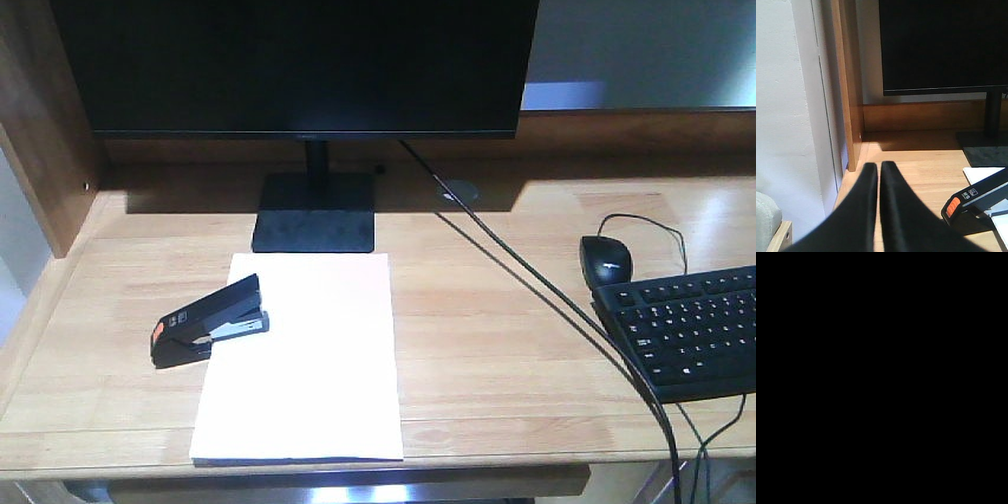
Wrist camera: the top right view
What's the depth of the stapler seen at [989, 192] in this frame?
386mm.
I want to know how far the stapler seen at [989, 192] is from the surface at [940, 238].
359mm.
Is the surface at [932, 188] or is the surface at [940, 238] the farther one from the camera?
The surface at [932, 188].
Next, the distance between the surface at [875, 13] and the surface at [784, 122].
372mm.
